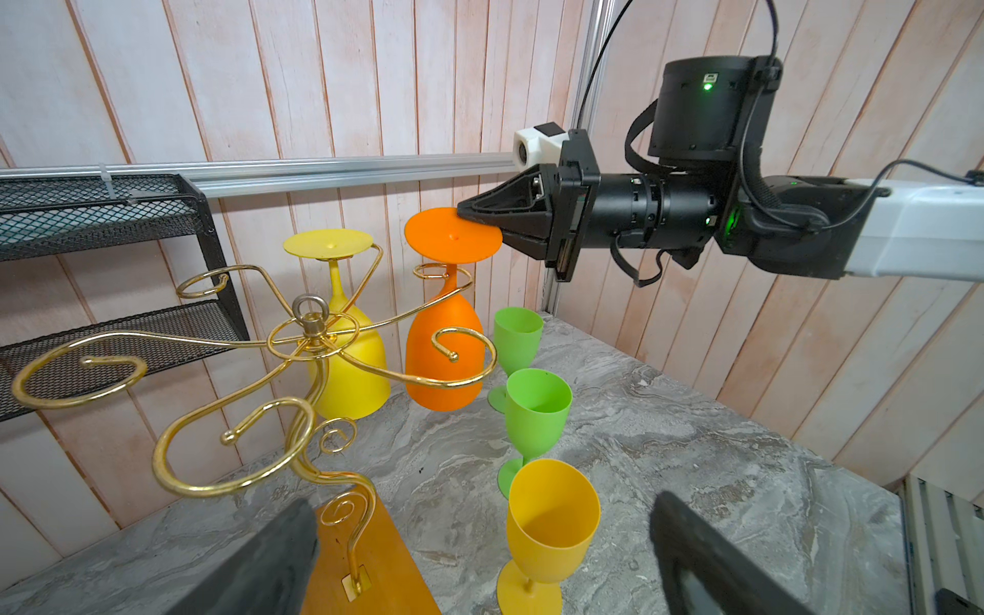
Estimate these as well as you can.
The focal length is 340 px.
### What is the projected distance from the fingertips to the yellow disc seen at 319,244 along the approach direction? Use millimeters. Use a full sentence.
Projected onto the approach axis, the distance from the fingertips to the yellow disc seen at 319,244 comes to 225mm.

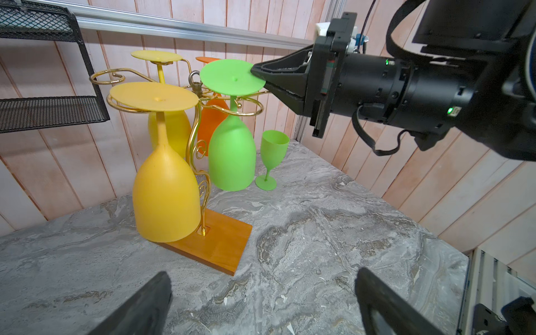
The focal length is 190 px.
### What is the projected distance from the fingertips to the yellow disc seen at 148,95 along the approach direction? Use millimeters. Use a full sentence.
Projected onto the approach axis, the distance from the fingertips to the yellow disc seen at 148,95 comes to 124mm.

